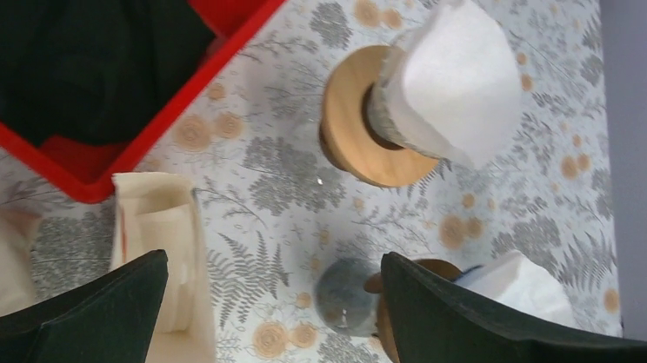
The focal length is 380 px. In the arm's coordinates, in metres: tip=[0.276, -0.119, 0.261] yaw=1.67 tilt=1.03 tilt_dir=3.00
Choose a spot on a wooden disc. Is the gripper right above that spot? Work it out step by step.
Wooden disc: pixel (387, 168)
Going straight down, the gripper lands at: (188, 255)
Offset right in the image ≈ 0.137 m
Offset up in the image ≈ 0.071 m
Image right, in the arm's axes = (cos(yaw), sin(yaw)) = (cos(1.67), sin(1.67)) = (-0.099, 0.995)
Image up, in the arm's axes = (-sin(yaw), cos(yaw)) = (-0.995, -0.099)
Move = offset right × image right + offset up × image up = 0.137 × (-0.099, 0.995) + 0.071 × (-0.995, -0.099) = (-0.084, 0.129) m
Goal = tip + move = (0.276, -0.119) + (-0.084, 0.129) = (0.192, 0.010) m
Length of the move = √((-0.084)² + 0.129²) = 0.154 m
Lined up (within 0.02 m)? 0.154 ≥ 0.02, so no
